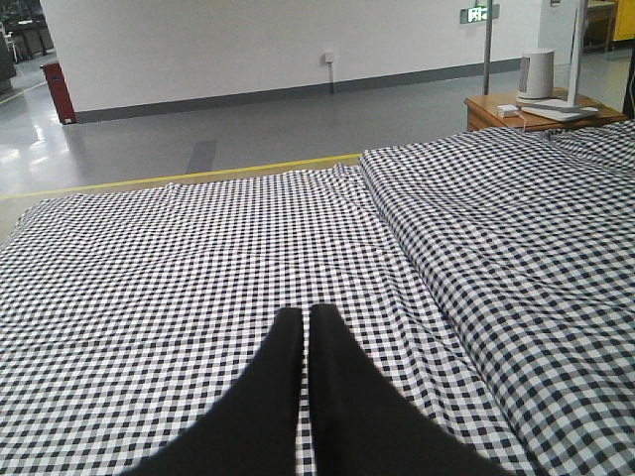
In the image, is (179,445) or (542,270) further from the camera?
(542,270)

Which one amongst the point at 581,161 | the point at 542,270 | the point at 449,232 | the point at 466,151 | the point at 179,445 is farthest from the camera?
the point at 466,151

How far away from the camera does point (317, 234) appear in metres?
1.113

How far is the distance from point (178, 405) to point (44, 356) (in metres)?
0.292

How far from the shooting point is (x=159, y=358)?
0.793 m

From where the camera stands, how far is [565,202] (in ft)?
3.104

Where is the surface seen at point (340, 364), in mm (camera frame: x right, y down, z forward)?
(6, 27, 88)

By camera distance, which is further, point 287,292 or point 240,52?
point 240,52

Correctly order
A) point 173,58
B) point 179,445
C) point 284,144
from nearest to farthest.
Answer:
point 179,445 < point 284,144 < point 173,58

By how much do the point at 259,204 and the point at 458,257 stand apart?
61.2 cm

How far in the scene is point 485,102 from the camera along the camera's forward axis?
1965 mm

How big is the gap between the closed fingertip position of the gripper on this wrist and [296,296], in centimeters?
79.7

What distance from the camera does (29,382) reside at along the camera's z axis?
77.7cm

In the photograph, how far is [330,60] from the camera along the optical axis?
15.250ft

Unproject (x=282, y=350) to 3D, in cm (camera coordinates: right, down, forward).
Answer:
(-0.5, 2.5, 9.3)

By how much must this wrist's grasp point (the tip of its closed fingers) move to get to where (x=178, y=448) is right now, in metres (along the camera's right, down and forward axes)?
(-0.016, -0.001, -0.059)

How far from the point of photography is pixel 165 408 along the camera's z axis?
2.289 ft

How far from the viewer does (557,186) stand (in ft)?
3.322

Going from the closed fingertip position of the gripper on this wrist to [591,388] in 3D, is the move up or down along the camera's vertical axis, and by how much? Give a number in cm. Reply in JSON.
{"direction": "down", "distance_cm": 16.0}

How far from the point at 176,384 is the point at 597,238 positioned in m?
0.709

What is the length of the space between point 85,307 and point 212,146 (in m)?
2.774

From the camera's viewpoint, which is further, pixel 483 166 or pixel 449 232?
pixel 483 166

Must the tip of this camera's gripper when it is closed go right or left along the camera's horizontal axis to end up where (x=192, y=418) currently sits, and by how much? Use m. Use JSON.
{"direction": "left", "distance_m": 0.157}

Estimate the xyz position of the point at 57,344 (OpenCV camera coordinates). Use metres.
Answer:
(-0.435, 0.223, 0.860)

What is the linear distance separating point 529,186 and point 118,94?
4.381 meters

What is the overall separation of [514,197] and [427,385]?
0.507 metres

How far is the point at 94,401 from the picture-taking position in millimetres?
724
